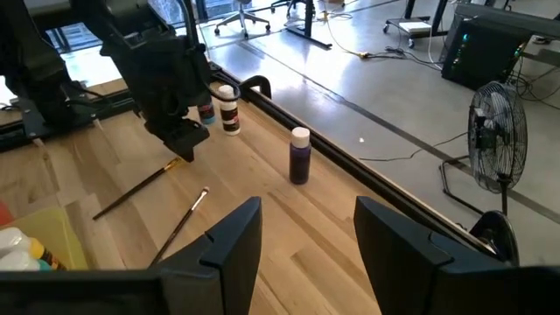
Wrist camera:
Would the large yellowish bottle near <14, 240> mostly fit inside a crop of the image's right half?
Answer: no
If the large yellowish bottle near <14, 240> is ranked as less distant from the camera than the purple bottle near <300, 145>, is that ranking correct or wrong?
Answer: correct
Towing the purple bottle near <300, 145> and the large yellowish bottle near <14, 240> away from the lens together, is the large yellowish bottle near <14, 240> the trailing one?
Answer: yes
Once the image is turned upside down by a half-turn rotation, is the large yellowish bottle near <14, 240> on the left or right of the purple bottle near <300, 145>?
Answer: right
